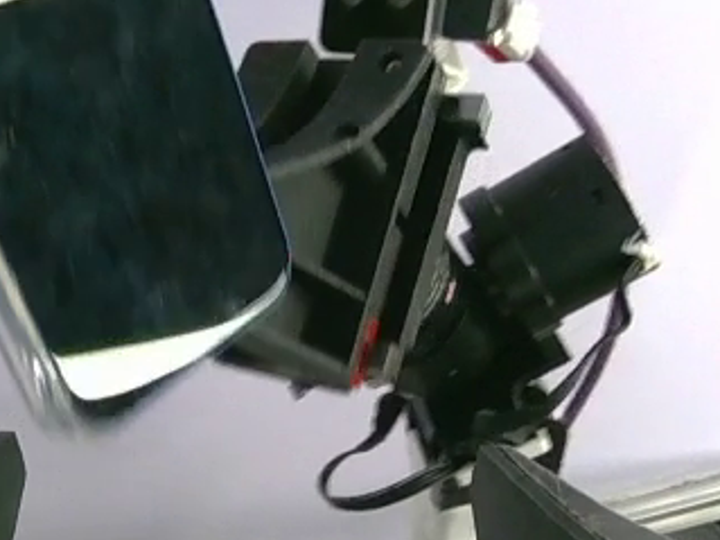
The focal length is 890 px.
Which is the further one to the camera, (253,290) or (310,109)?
(310,109)

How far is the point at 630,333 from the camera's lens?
0.872m

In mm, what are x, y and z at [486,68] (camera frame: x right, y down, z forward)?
(100, -161, 751)

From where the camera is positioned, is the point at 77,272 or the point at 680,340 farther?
the point at 680,340

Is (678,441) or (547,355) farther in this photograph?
(678,441)

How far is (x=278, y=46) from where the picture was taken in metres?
0.274

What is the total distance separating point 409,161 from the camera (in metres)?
0.243

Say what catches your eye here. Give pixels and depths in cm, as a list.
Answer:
- phone (64, 98): 14.7 cm

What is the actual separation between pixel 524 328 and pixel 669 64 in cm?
52.8

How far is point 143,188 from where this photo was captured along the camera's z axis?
0.162 meters

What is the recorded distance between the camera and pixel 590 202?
329mm

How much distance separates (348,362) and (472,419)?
0.156 metres

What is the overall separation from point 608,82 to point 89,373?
701 mm

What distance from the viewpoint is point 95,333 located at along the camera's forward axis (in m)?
0.156

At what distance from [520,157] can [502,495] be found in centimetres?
67.6

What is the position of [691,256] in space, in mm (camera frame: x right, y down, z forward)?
(306, -10, 859)

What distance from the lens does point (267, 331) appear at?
0.706ft

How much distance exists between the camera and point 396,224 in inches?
9.39
